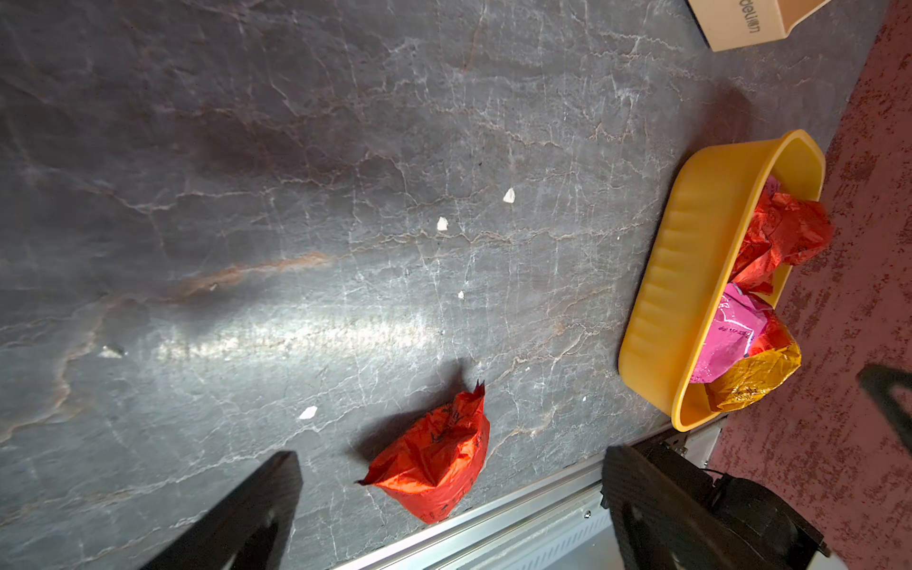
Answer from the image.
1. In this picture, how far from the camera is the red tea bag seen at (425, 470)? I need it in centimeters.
17.7 centimeters
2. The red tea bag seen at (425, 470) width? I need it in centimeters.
4.9 centimeters
